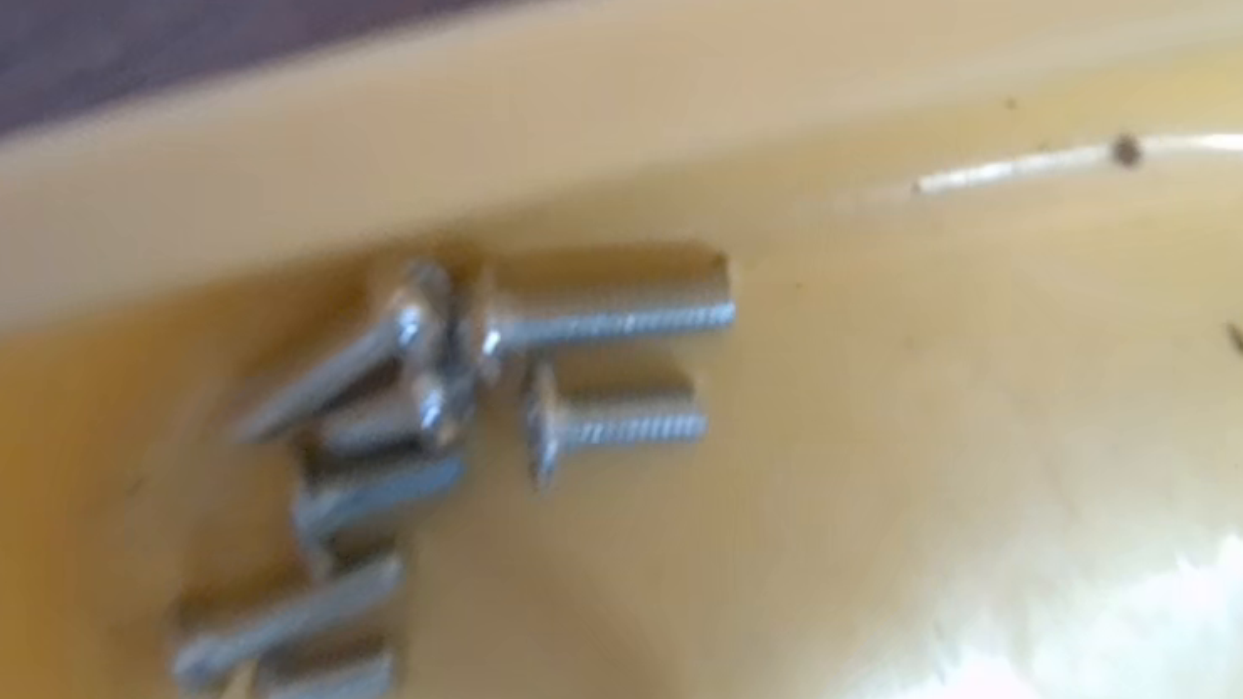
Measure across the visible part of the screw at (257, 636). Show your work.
True span: about 2.3 cm
Endpoints: (170, 664), (399, 591)
Span in pixels = sqrt((399 - 170)^2 + (664 - 591)^2) = 240 px
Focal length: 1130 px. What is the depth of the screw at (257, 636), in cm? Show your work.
Depth = focal length * true span / span in pixels = 1130 * 2.3 / 240 = 10.8 cm
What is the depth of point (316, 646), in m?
0.112
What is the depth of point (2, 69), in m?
0.103
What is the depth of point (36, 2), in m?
0.101
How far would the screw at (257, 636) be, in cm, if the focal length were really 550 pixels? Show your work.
Depth = focal length * true span / span in pixels = 550 * 2.3 / 240 = 5.3 cm
